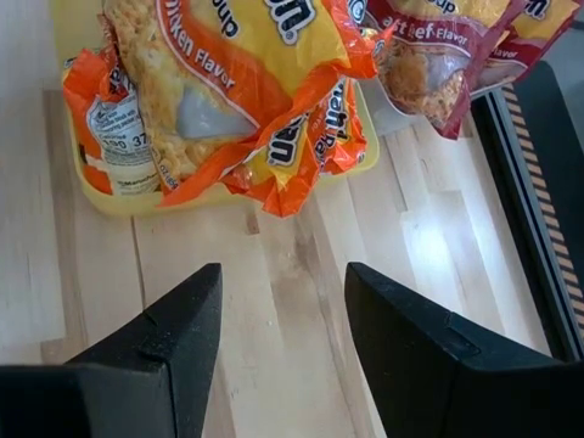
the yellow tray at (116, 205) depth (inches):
8.5
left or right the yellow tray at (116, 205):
left
